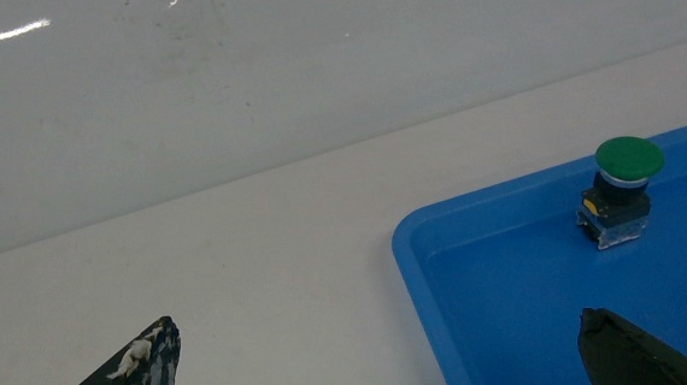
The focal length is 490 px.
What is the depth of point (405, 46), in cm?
48.4
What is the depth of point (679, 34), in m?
0.526
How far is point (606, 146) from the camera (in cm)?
31.4
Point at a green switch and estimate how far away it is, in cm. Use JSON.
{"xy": [628, 159], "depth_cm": 30.5}
